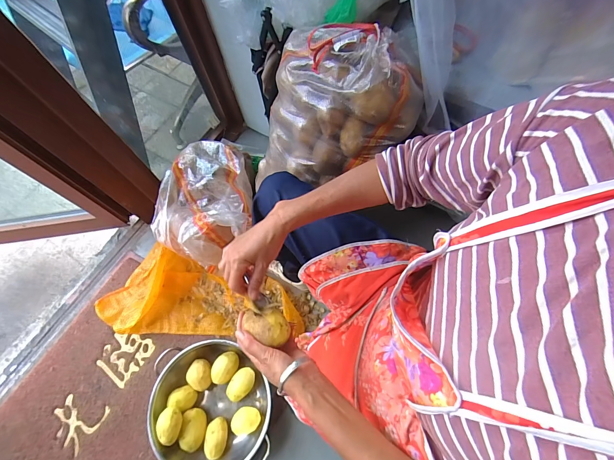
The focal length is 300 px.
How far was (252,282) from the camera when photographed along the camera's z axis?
424 millimetres

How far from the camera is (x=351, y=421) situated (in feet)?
1.190

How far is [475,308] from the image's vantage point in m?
0.234

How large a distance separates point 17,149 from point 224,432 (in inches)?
32.80

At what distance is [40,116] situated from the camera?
2.115 feet

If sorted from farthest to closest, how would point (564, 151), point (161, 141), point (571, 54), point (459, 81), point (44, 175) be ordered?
1. point (161, 141)
2. point (44, 175)
3. point (459, 81)
4. point (571, 54)
5. point (564, 151)

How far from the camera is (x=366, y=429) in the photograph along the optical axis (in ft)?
1.176

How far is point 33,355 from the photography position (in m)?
0.902

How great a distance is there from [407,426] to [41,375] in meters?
1.053

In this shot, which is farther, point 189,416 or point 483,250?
point 189,416

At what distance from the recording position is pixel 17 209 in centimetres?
128.9

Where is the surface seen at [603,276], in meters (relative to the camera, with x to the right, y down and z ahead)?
(0.165, 0.026, 0.167)

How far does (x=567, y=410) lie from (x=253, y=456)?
29.51 inches

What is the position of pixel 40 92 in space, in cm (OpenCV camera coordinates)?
(-55.6, -28.7, 62.4)

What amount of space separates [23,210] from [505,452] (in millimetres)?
1753

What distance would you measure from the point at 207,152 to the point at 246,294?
561 millimetres

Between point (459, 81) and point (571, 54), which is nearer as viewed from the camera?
point (571, 54)

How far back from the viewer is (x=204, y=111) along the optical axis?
137.4 cm

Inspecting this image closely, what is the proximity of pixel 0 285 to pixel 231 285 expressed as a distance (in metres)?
1.322

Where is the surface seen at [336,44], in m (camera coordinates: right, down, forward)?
(0.051, -0.324, 0.522)

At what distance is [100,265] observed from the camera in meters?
1.026

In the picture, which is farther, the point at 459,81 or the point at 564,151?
the point at 459,81

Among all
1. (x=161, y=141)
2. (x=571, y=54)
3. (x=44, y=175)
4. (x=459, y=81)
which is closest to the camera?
(x=571, y=54)
